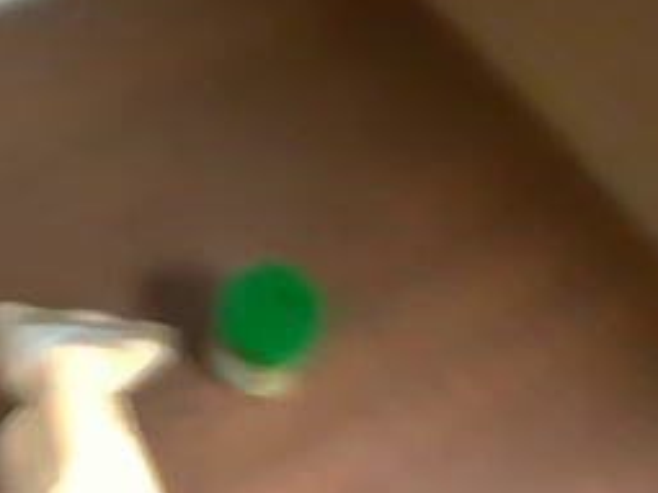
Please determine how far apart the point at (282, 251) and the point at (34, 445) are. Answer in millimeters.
243

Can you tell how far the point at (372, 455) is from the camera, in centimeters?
58.3

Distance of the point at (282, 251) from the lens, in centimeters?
64.9

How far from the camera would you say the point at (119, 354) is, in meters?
0.528

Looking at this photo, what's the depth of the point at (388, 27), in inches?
30.7

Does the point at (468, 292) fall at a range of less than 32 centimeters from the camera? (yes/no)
no

